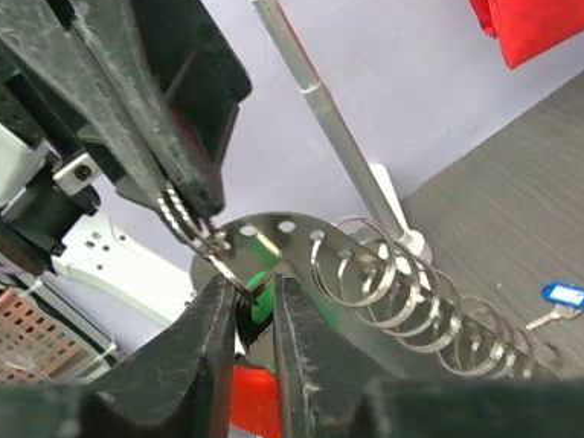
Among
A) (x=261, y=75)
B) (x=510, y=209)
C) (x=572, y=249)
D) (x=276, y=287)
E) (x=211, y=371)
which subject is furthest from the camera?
(x=261, y=75)

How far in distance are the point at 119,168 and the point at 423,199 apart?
0.630m

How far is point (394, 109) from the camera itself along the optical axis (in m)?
0.814

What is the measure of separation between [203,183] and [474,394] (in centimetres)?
11.1

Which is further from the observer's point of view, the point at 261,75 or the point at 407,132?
the point at 407,132

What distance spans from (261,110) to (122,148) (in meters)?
0.627

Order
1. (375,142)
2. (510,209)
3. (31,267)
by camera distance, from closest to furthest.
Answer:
(31,267)
(510,209)
(375,142)

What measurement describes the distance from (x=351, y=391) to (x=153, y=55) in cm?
14.7

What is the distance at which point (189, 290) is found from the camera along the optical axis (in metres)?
0.532

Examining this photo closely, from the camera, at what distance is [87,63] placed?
154mm

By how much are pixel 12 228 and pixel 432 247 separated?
45.8cm

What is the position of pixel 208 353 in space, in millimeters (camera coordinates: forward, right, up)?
(95, -13, -21)

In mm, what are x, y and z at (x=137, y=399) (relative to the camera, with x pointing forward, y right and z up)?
(74, -19, -22)

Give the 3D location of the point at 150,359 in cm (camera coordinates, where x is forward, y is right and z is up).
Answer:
(9.1, -2.2, -2.1)

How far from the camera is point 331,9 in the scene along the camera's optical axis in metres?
0.732

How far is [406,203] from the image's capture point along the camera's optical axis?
801 mm

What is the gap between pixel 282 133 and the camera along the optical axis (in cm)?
78.4

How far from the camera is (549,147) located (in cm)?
72.9

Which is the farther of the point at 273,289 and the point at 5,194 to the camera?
the point at 5,194

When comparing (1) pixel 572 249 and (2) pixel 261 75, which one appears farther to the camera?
(2) pixel 261 75

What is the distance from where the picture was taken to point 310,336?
102 mm

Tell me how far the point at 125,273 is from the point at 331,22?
412mm

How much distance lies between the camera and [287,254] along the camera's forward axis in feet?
0.493
